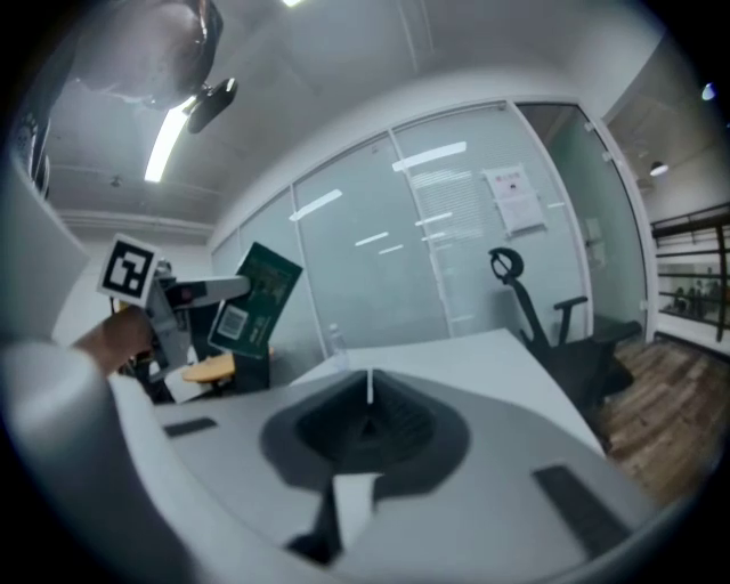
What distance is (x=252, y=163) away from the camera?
1.85m

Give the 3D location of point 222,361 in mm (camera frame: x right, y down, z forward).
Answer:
(-1547, 755, 1416)

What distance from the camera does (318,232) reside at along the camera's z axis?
1.46 meters

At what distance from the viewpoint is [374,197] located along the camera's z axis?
4.068 feet

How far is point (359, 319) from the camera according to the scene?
1.36m

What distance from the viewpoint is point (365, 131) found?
4.016 ft

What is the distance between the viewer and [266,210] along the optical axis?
5.729 feet

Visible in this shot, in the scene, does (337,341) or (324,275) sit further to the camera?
(324,275)

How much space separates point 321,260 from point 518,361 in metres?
1.46

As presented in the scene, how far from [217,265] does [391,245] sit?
2.97 m

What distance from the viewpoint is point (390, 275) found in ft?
4.06

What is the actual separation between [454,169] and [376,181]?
587 millimetres

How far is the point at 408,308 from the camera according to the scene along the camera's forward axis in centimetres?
120.1

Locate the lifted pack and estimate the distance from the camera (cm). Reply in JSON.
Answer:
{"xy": [253, 298], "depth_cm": 20.7}

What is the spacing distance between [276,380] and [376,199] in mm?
2327

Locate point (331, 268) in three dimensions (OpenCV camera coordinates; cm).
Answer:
(-32.1, -17.9, 143.0)

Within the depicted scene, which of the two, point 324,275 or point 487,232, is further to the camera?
point 324,275

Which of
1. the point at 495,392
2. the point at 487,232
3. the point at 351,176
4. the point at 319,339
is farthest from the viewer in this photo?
the point at 319,339
